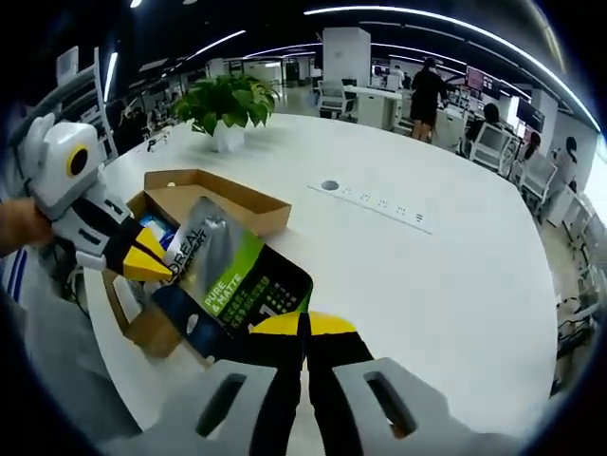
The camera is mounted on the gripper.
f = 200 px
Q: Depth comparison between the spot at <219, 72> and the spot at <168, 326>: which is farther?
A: the spot at <219, 72>
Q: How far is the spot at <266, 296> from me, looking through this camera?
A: 0.144 meters
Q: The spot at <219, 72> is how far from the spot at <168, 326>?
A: 7.110 meters
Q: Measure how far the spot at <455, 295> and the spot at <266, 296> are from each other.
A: 0.286 meters
